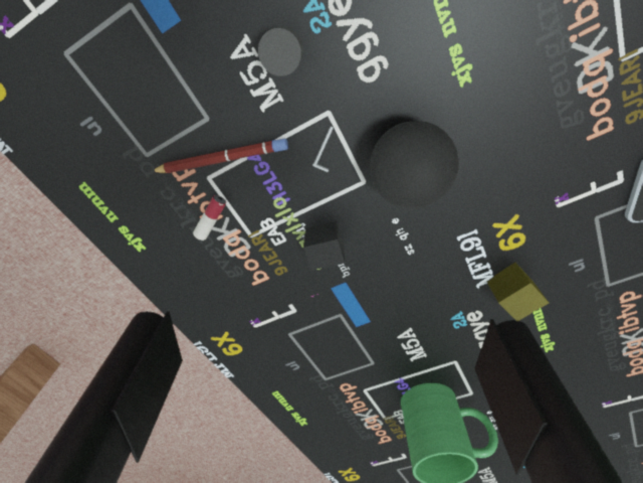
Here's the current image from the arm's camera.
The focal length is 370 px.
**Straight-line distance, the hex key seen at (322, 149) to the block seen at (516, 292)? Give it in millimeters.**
about 248 mm

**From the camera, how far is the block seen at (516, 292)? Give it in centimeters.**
about 38.7 cm

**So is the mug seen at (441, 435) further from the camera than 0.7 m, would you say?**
no

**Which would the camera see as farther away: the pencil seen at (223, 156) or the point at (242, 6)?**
the pencil seen at (223, 156)

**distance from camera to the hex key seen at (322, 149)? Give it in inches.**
about 13.6 in

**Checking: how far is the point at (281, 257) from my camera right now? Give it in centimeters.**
about 41.5 cm

